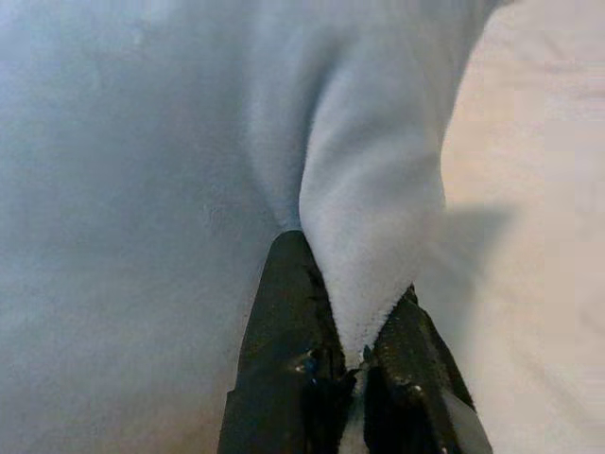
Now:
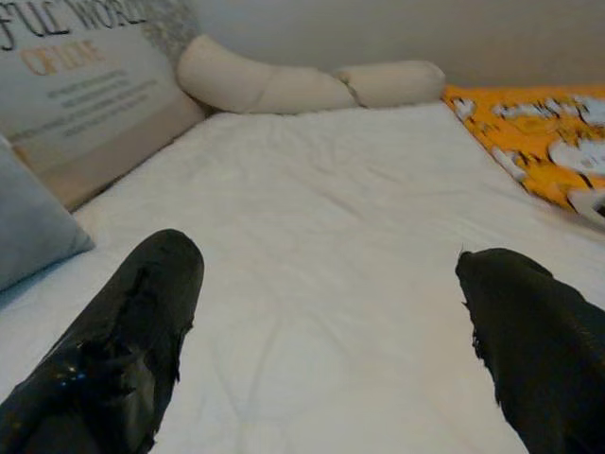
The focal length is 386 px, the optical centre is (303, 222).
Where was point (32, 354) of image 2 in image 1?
hidden
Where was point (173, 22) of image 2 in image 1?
out of view
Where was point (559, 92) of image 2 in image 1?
out of view
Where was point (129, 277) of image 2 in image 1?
on the gripper
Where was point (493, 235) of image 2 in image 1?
out of view
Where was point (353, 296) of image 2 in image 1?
out of view
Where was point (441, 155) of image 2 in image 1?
out of view
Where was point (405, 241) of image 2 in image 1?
out of view
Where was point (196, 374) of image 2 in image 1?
out of view
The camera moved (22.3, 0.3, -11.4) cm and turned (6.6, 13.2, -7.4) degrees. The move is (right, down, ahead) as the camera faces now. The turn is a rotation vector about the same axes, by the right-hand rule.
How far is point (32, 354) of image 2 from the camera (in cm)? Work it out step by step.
Match in image 1: hidden, so can't triangulate
Depth by eye ~ 37.9 cm
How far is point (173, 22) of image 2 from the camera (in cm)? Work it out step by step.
Match in image 1: out of view, so can't triangulate
Depth by eye ~ 104.6 cm
